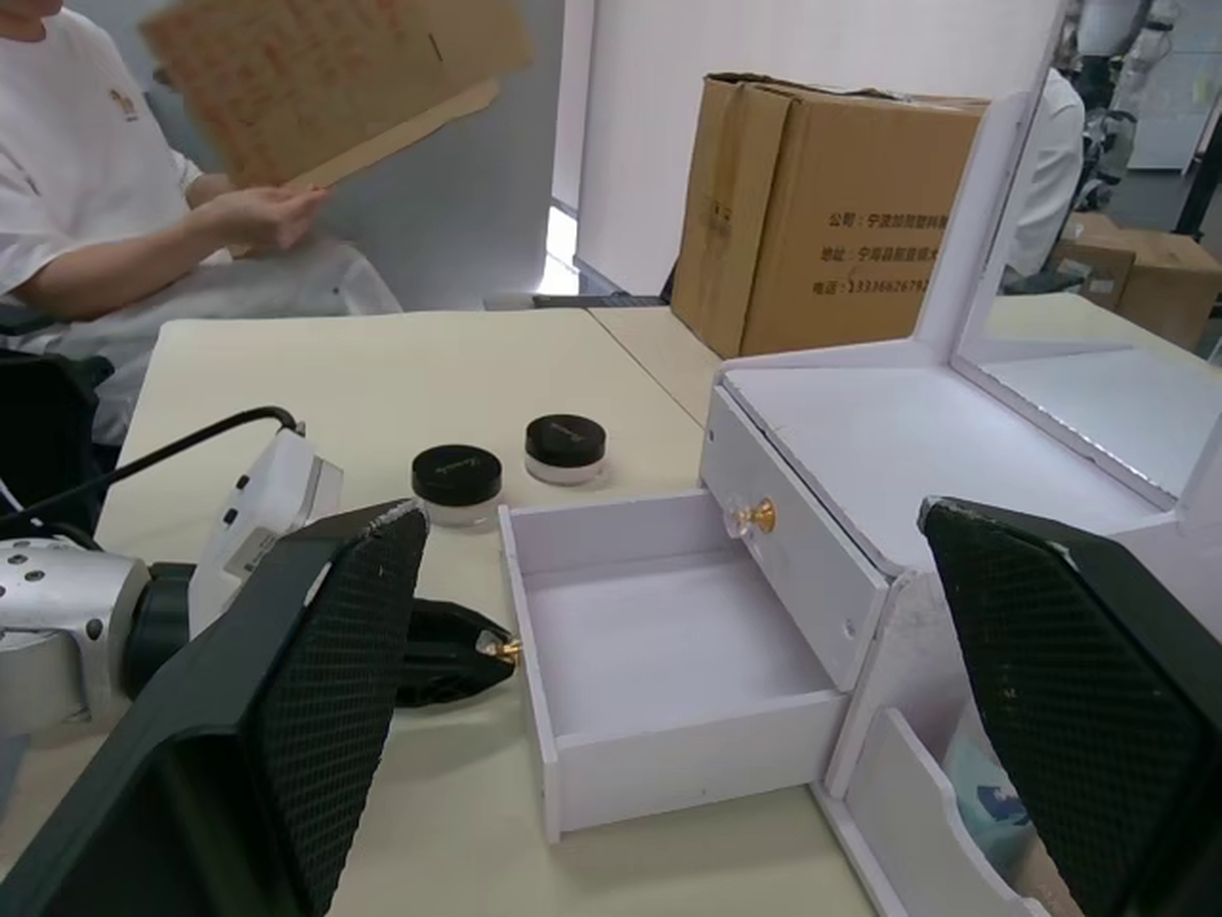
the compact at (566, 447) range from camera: 46.9 cm
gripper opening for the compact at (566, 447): 5.0 cm
